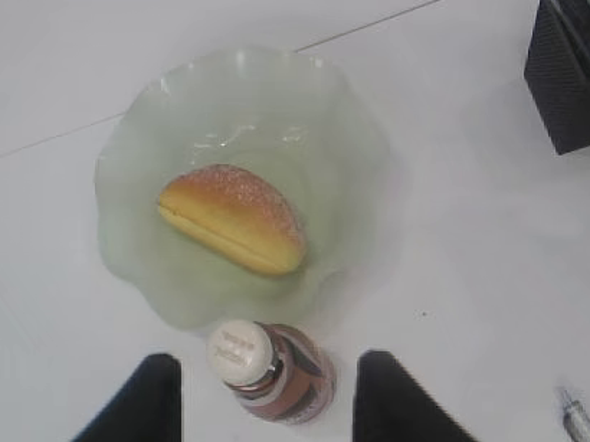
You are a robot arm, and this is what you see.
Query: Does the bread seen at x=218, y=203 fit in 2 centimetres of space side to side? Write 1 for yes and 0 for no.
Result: 0
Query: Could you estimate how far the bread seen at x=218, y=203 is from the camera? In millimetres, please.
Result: 489 millimetres
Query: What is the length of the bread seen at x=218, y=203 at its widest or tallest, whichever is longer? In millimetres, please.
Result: 106 millimetres
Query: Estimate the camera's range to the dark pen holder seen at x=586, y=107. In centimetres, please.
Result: 44.0 centimetres
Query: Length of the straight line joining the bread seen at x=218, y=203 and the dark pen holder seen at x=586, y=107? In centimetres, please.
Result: 24.2 centimetres
